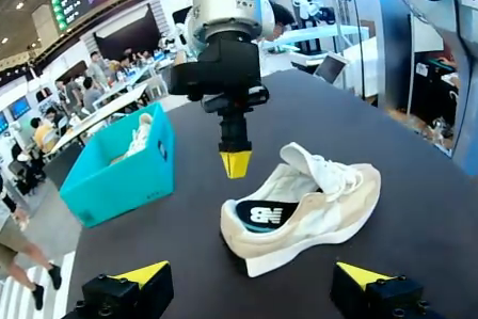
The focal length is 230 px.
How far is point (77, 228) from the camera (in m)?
1.788
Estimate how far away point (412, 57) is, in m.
1.307
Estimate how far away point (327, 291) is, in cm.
28.6
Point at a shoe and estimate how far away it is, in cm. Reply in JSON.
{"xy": [316, 201], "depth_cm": 28.4}
